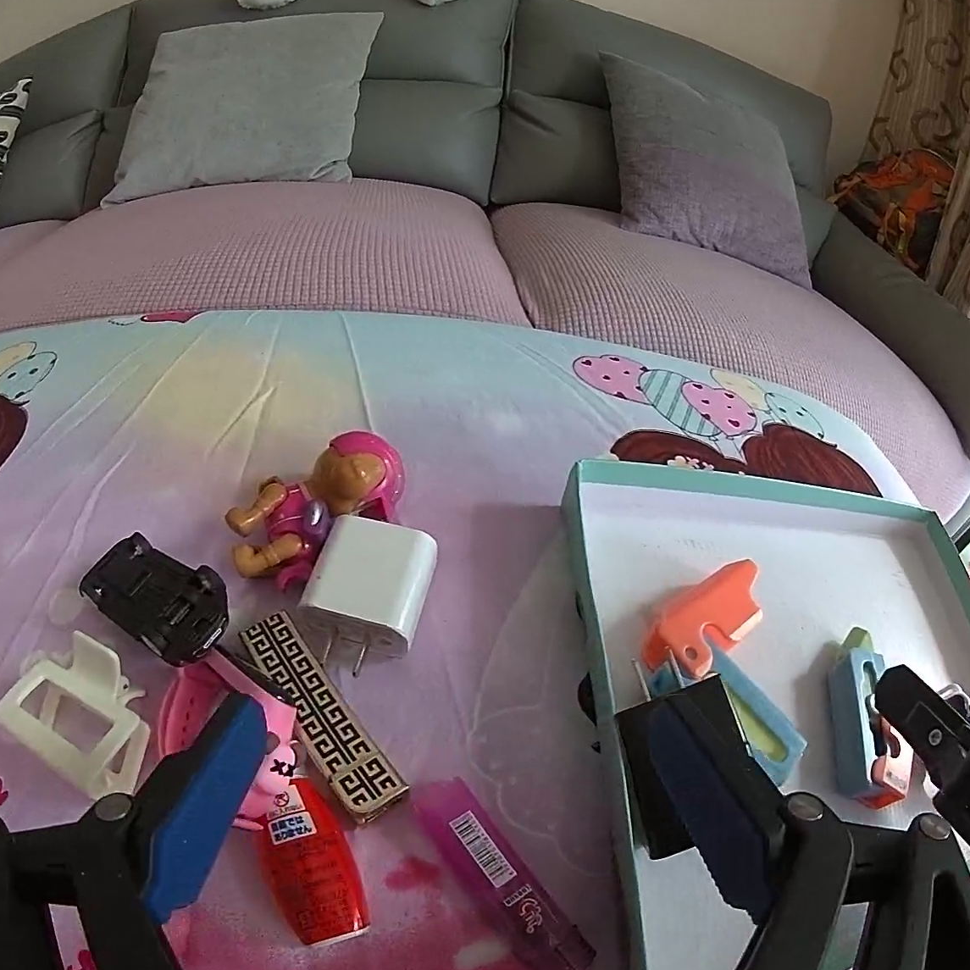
Query: What's the grasp width for the white charger? Round it.
Result: 4 cm
Query: Farther one, the white charger or the tray?
Result: The tray
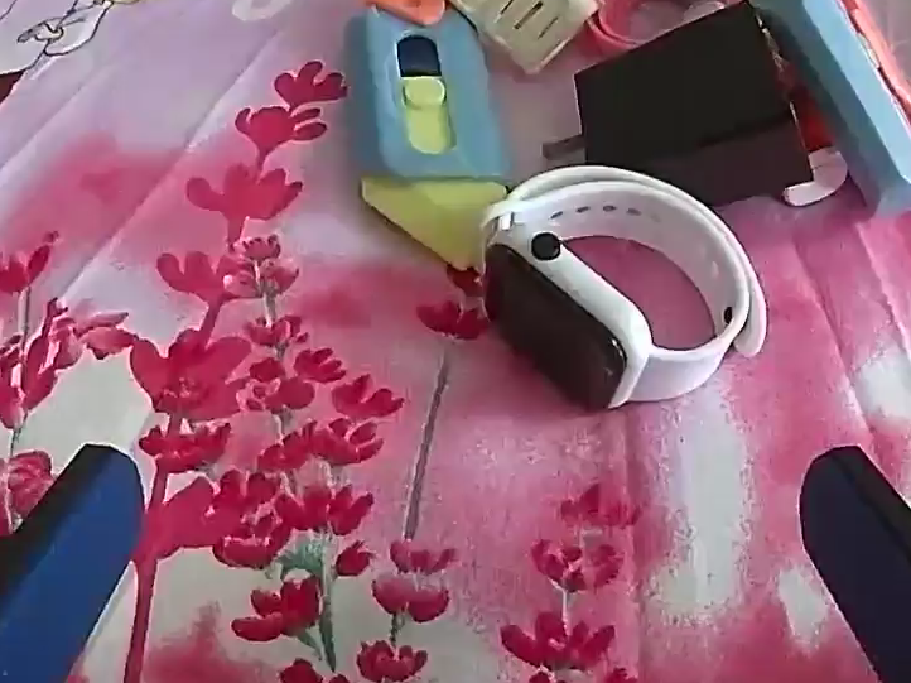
Query: What's the grasp width for the white smartwatch? Round it.
Result: 5 cm
Query: Farther one, the blue-yellow box cutter at (x=433, y=163) or the white smartwatch?
Result: The blue-yellow box cutter
